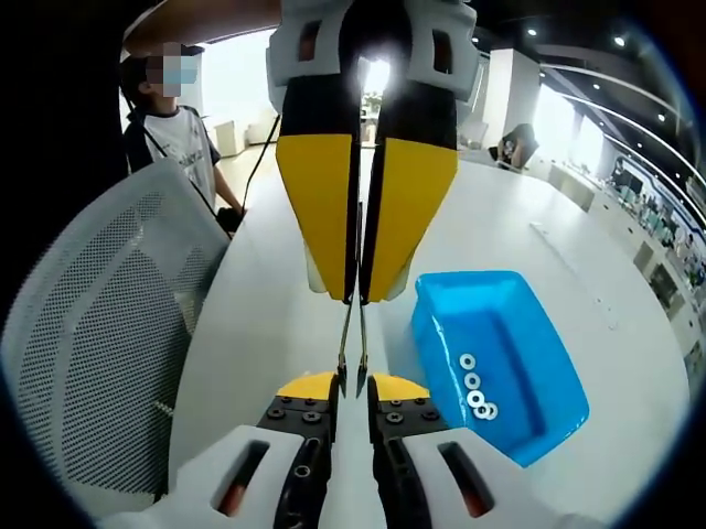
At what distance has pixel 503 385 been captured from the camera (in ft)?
0.52

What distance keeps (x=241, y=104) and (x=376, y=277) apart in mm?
4333

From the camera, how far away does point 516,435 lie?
0.12 m

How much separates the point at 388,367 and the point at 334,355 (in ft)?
0.15

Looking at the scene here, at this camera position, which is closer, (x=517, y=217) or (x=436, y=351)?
(x=436, y=351)

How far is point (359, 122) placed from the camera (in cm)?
5.3

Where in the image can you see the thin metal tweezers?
(344, 333)

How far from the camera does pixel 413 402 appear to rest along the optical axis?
0.248 feet

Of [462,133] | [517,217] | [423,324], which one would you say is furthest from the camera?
[462,133]

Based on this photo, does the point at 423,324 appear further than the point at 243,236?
No

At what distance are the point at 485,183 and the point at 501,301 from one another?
50.1 cm

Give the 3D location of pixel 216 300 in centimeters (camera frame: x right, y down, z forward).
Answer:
(-15.2, 3.4, 21.9)

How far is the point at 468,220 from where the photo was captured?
377mm

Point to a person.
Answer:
(178, 122)

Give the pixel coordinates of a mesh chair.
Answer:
[100,332]

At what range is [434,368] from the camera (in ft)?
0.51

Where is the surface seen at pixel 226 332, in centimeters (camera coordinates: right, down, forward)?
(-12.4, 6.0, 19.2)

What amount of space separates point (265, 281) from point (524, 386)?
0.948ft

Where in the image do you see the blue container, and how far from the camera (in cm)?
[519, 320], 18.8 cm

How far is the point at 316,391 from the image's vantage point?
82mm

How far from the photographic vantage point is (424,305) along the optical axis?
0.572ft
